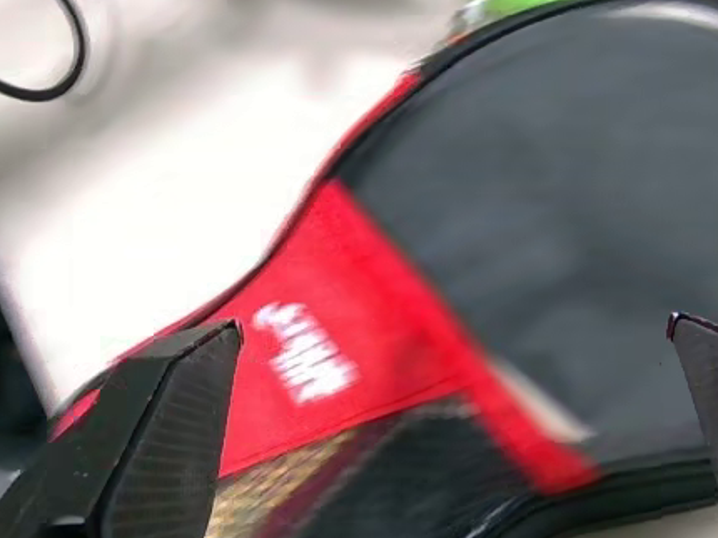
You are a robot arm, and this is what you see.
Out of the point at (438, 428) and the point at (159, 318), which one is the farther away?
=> The point at (159, 318).
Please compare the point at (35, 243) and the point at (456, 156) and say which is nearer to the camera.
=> The point at (456, 156).
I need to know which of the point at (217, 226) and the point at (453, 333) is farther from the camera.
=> The point at (217, 226).
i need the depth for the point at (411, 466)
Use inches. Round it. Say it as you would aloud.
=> Seven inches.
